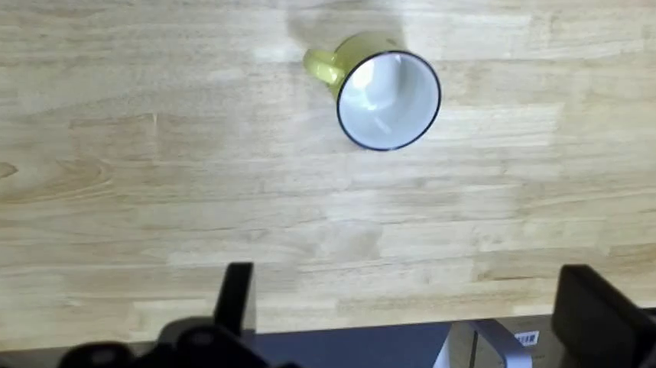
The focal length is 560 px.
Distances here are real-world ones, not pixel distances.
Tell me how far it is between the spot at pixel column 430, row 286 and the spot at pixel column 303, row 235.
198 mm

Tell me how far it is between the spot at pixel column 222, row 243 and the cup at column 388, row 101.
256 mm

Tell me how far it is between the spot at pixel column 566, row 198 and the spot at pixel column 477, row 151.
148 mm

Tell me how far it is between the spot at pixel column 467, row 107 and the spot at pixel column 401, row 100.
88 mm

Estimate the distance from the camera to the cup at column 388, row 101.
595 mm

